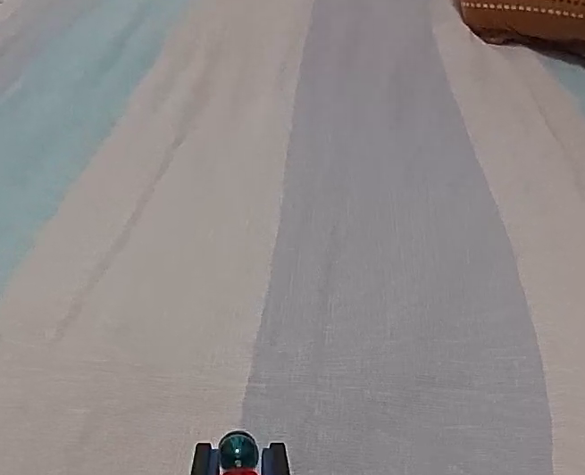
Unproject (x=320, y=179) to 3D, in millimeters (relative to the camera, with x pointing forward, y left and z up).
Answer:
(383, -19, 40)

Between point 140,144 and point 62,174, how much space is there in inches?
2.59

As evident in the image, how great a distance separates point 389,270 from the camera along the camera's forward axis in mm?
314

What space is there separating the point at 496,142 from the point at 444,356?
24.7 centimetres

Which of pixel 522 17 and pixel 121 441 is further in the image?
pixel 522 17

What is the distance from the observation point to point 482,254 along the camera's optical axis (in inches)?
12.97

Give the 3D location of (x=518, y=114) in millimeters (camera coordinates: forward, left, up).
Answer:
(493, -217, 124)

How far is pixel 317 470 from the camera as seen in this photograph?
21.9 centimetres

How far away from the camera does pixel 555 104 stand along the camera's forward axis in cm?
52.1

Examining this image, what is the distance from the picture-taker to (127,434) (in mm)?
225

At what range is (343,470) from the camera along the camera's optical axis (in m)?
0.219

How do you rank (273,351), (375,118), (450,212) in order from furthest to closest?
1. (375,118)
2. (450,212)
3. (273,351)

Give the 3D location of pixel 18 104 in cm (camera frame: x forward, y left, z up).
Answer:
(47.7, 26.0, 13.8)

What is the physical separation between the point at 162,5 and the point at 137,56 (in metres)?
0.164

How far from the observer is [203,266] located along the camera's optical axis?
309mm

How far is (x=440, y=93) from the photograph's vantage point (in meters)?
0.509

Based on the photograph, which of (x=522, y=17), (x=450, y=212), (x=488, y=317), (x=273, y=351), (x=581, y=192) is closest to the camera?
(x=273, y=351)

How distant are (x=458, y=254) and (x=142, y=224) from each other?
7.75 inches

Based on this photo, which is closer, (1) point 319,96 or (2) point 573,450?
(2) point 573,450

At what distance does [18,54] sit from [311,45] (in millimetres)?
343

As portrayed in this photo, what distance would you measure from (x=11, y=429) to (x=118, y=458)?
0.056 meters

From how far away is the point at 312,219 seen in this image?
0.347 m

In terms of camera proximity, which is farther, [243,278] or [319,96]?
[319,96]
